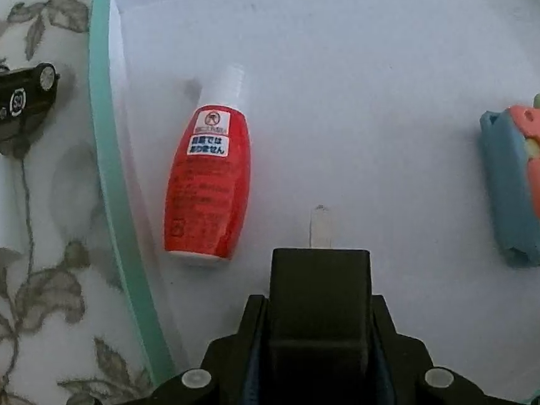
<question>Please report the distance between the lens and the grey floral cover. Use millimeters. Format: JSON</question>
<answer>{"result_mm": 115}</answer>
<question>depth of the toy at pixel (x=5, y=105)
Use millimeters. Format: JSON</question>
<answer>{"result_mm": 103}</answer>
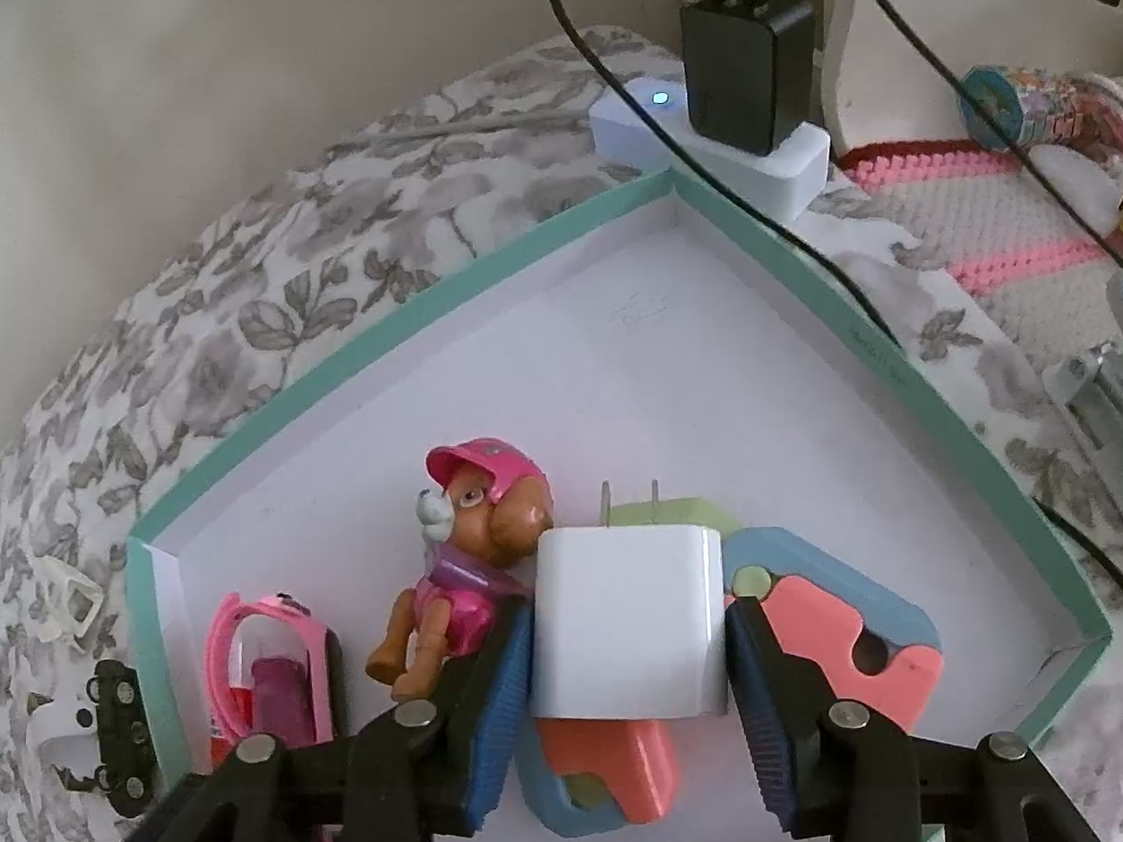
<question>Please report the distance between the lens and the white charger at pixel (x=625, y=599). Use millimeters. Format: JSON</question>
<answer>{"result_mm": 106}</answer>
